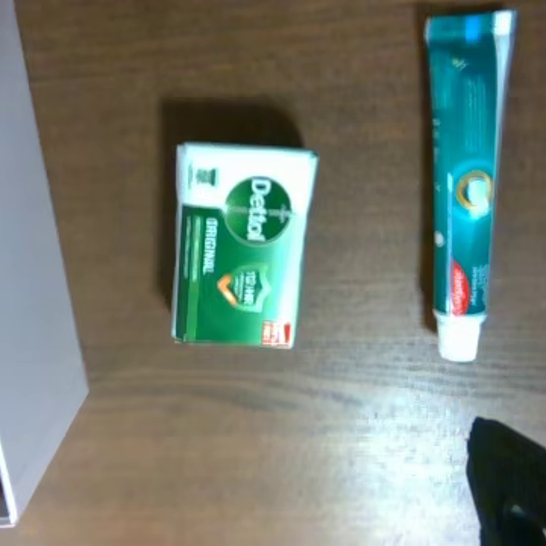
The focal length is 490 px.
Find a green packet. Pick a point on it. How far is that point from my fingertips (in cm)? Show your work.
Where the fingertips would meet: at (205, 452), depth ≈ 9.5 cm
Green packet: at (246, 184), depth ≈ 19.8 cm
Forward = object depth - fingertip depth = 19.8 - 9.5 = 10.3 cm
Right of the fingertips ≈ 1.6 cm
Down from the fingertips ≈ -7.0 cm
Straight-line distance = sqrt(forward^2 + right^2 + down^2) = sqrt(10.3^2 + 1.6^2 + (-7.0)^2) = 12.6 cm
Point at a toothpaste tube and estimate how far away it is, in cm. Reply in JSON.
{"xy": [469, 38], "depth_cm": 19.5}
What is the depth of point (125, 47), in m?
0.213
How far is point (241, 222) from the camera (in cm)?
20.3
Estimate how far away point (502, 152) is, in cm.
21.5
